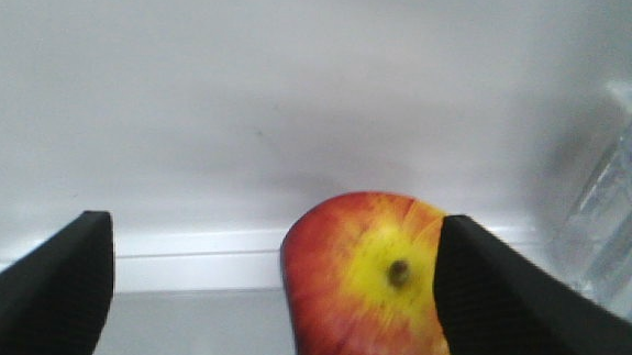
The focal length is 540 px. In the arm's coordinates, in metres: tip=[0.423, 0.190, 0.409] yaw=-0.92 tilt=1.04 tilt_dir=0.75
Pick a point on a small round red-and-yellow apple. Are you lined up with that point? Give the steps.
Small round red-and-yellow apple: at (368, 292)
Where the gripper would land, going straight down: (309, 335)
Offset right in the picture ~ 0.019 m
Offset up in the picture ~ 0.010 m
Picture right, in the arm's axes = (cos(yaw), sin(yaw)) = (cos(-0.92), sin(-0.92)) = (0.606, -0.796)
Picture up, in the arm's axes = (-sin(yaw), cos(yaw)) = (0.796, 0.606)
Move = offset right * picture right + offset up * picture up = 0.019 * (0.606, -0.796) + 0.010 * (0.796, 0.606) = (0.019, -0.009) m
Target = tip + move = (0.423, 0.190) + (0.019, -0.009) = (0.442, 0.181) m
Distance to move = sqrt(0.019**2 + (-0.009)**2) = 0.021 m
Lined up (within 0.02 m)? 0.021 >= 0.02, so no
